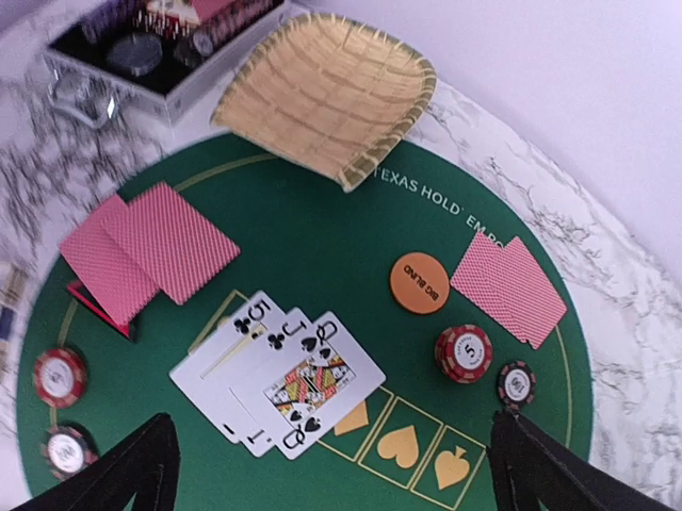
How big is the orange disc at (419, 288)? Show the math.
True span ≈ 4.8 cm
Opposite edges: (419, 252), (419, 313)
Apparent span = 313 - 252 = 61 px
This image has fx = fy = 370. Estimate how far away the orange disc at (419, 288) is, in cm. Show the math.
Distance = focal length * true span / apparent span = 370 * 4.8 / 61 = 29.1 cm
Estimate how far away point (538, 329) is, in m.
0.287
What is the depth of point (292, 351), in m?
0.240
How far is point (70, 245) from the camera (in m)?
0.220
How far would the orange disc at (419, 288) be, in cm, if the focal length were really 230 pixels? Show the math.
Distance = focal length * true span / apparent span = 230 * 4.8 / 61 = 18.1 cm
